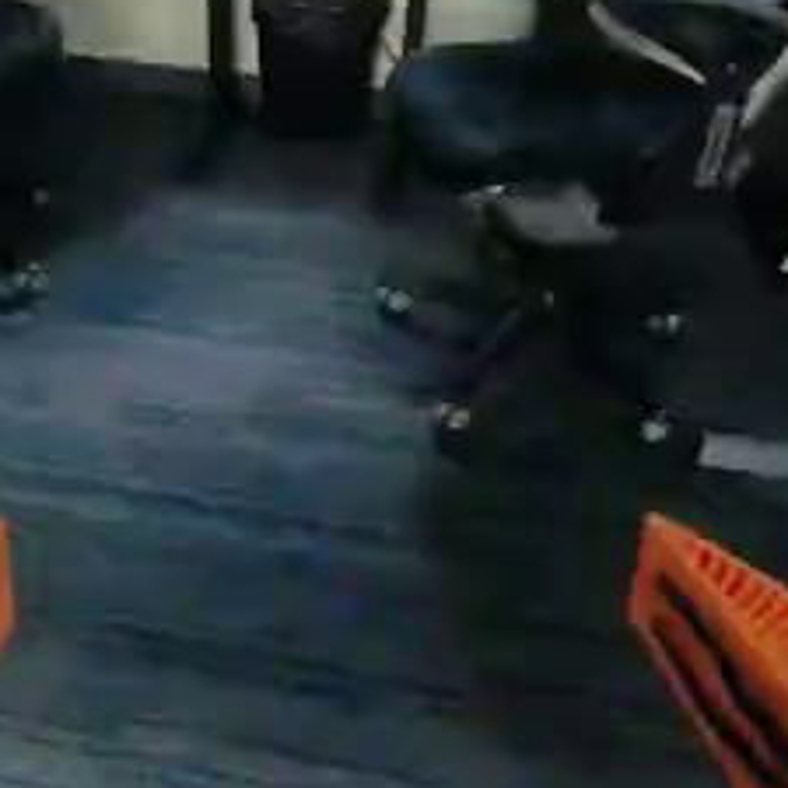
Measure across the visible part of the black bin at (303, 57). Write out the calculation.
Physical size ~ 32.8 cm
Edge pixels: (260, 57), (376, 57)
Size in pixels = 376 - 260 = 116 px
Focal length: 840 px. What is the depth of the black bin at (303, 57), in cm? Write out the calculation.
Depth = focal length * physical size / size in pixels = 840 * 32.8 / 116 = 237.5 cm
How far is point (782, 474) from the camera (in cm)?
138.1
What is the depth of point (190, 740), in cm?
105.0
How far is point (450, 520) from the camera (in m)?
1.347
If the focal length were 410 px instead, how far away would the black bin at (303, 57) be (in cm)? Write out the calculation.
Depth = focal length * physical size / size in pixels = 410 * 32.8 / 116 = 115.9 cm
